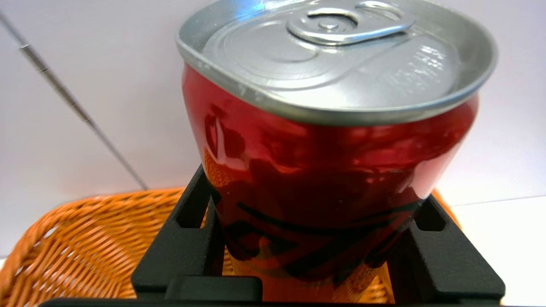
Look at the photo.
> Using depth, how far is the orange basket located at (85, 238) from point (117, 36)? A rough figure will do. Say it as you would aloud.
seventeen centimetres
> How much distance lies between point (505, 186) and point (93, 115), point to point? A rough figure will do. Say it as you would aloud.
thirty-four centimetres
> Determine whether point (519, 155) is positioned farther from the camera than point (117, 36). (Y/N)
Y
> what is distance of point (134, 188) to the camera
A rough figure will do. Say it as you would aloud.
twenty-two centimetres
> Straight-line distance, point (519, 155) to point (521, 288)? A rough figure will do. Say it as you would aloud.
eleven centimetres
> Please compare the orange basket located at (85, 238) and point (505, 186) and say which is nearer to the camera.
the orange basket located at (85, 238)
